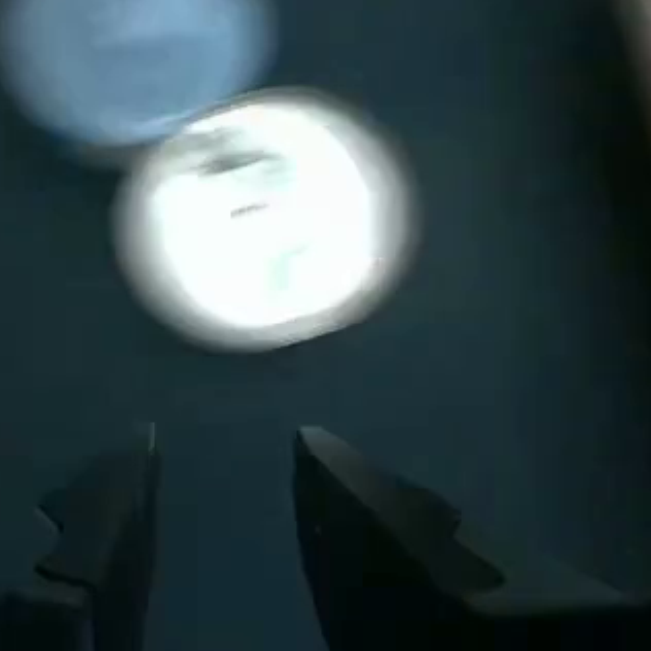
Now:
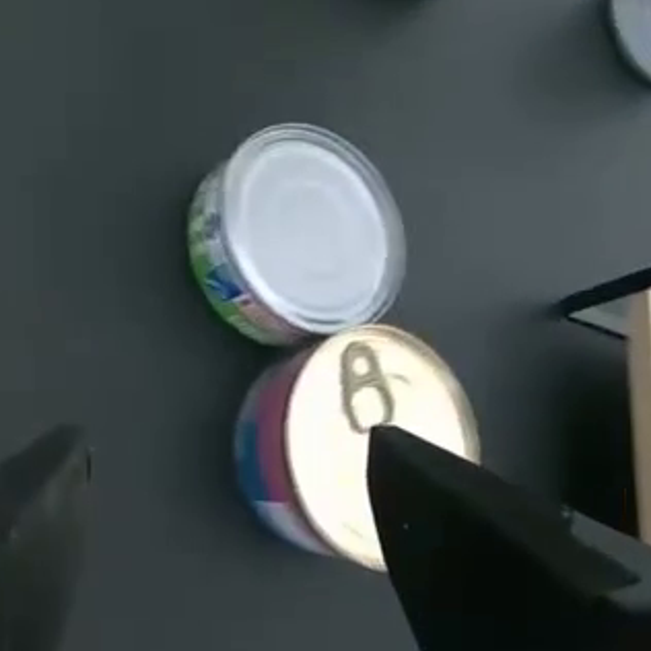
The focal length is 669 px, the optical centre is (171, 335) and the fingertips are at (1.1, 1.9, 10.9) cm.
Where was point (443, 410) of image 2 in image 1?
[339, 154]
